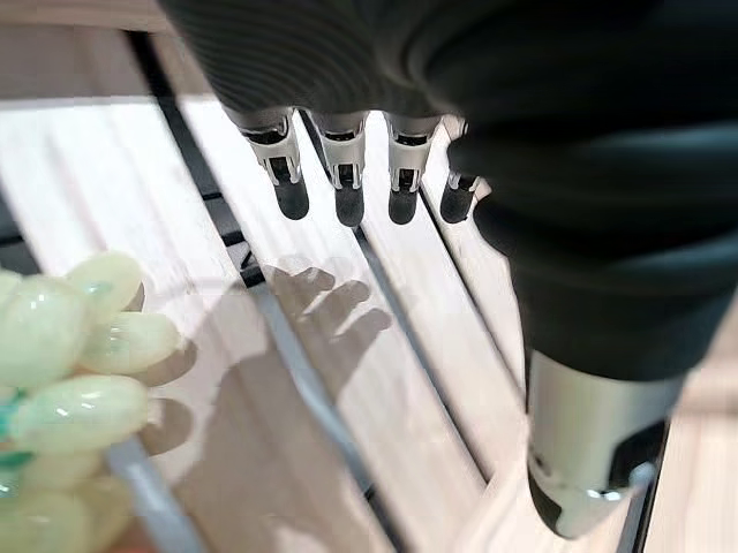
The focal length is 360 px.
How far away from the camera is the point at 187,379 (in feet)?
0.42

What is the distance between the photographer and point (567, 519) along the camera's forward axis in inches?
3.04

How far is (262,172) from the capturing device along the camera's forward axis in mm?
168

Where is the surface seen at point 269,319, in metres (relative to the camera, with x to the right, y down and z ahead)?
(-0.045, 0.009, 0.153)

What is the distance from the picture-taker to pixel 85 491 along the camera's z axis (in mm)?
101

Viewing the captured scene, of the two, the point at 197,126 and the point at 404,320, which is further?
the point at 404,320

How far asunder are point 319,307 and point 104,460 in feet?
0.31

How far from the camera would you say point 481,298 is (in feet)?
0.81

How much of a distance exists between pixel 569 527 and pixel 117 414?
0.11 m

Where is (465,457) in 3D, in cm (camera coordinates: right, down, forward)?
(5.1, 9.1, 20.6)

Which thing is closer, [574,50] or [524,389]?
[574,50]

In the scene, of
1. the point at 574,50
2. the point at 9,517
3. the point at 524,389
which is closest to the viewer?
the point at 574,50

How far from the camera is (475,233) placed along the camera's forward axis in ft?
0.84

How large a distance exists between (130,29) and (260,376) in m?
0.15

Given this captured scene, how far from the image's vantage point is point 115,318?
0.346ft

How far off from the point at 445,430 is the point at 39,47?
0.24 metres

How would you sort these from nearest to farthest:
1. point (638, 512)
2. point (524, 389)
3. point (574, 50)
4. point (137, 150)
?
point (574, 50) < point (137, 150) < point (638, 512) < point (524, 389)

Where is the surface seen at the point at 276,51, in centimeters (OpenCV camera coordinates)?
(-1.8, -4.5, 6.5)

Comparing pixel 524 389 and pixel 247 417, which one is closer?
pixel 247 417

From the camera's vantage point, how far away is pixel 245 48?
0.07 metres

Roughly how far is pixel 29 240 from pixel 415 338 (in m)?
0.16

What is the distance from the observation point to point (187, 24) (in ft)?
0.20

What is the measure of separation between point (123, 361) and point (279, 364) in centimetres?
5.9
